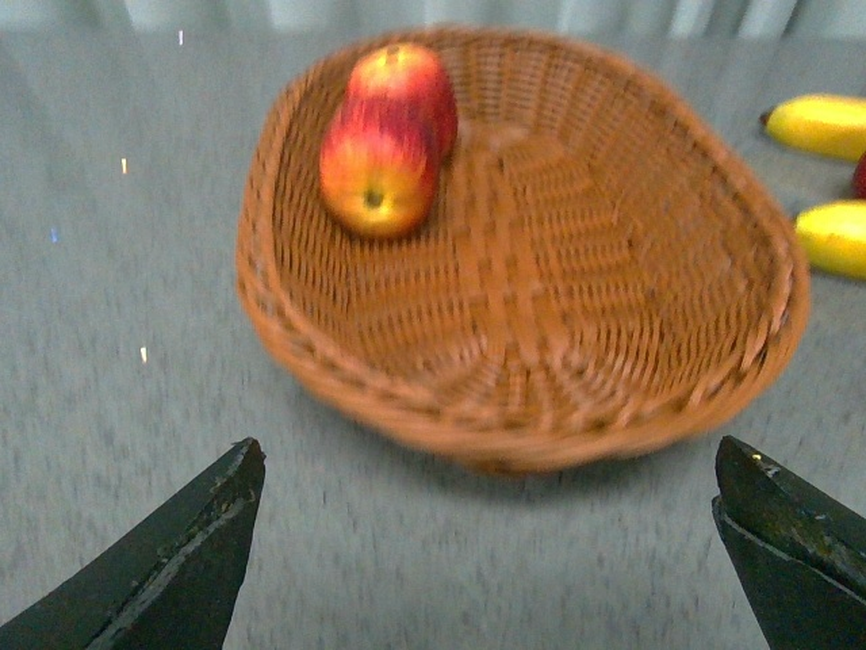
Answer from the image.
1. After mirroring the image left-to-right, would the apple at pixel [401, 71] sit to the right or left of the curved banana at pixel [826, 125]?
a) left
b) right
b
2. Suppose the curved banana gets flicked horizontally so it crosses the whole picture before leaving. Does it go right or left?
a) left
b) right
a
